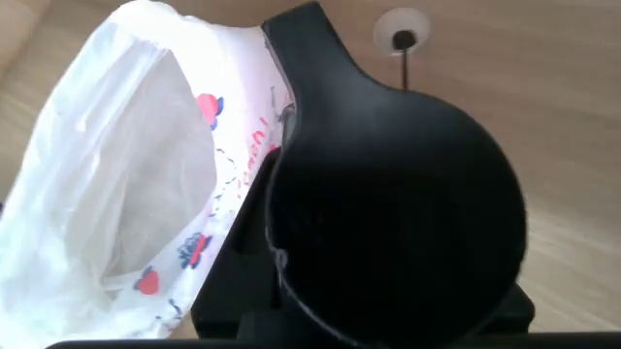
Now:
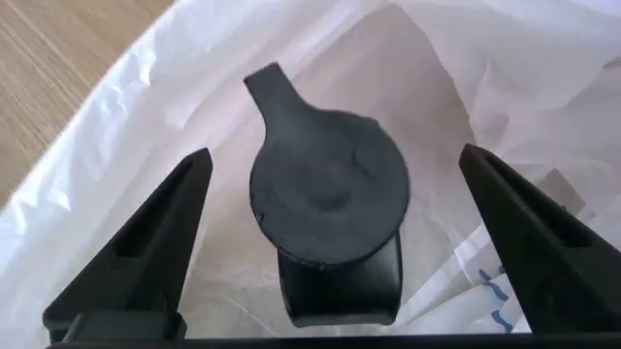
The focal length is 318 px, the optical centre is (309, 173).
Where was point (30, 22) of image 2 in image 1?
[36, 111]
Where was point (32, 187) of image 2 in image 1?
[28, 157]
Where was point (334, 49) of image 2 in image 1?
[141, 80]
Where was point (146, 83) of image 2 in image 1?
[54, 115]
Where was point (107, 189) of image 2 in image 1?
[54, 155]
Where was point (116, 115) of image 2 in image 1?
[48, 128]
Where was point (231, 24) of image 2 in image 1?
[79, 87]
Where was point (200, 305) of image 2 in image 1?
[130, 215]
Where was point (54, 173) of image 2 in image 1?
[33, 151]
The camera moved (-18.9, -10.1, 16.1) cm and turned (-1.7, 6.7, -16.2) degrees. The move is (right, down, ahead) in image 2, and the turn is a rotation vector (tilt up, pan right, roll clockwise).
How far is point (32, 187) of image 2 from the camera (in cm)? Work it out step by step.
Match in image 1: (28, 157)
Lens distortion: small
Corrected for the turn = (28, 157) rotated by (1.7, -6.7, 16.2) degrees = (-28, 52)
Disparity in y = 52 − 187 = -135 px
Pixels from centre = 52 − 173 = -121 px
Depth = (focal length × move down − pixels from centre × move ahead) / disparity = (318 × (-10.1) − (-121) × 16.1) / (-135) = (-3211.8 − (-1948.1)) / (-135) = -1263.7 / (-135) = 9.4 cm
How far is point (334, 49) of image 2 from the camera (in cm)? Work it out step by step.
Match in image 1: (141, 80)
Lens distortion: small
Corrected for the turn = (141, 80) rotated by (1.7, -6.7, 16.2) degrees = (126, 11)
Disparity in x = 126 − 334 = -208 px
Pixels from centre = 126 − 309 = -183 px
Depth = (focal length × move right − pixels from centre × move ahead) / disparity = (318 × (-18.9) − (-183) × 16.1) / (-208) = (-6010.2 − (-2946.3)) / (-208) = -3063.9 / (-208) = 14.7 cm
